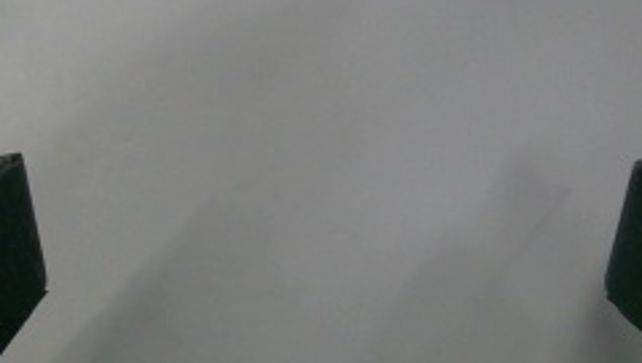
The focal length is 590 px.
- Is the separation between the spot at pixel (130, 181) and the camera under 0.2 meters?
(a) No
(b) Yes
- (b)
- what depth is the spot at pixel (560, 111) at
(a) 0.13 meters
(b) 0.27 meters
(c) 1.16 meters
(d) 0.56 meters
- (a)
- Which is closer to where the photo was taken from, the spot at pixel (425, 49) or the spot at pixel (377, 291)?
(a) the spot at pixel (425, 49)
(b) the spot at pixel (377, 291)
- (b)
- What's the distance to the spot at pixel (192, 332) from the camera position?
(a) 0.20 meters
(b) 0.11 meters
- (b)
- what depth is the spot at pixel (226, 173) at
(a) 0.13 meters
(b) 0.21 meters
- (a)
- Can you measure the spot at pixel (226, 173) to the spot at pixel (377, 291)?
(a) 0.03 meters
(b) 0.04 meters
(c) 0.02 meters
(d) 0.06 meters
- (b)
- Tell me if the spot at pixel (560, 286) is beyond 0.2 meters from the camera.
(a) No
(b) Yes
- (a)
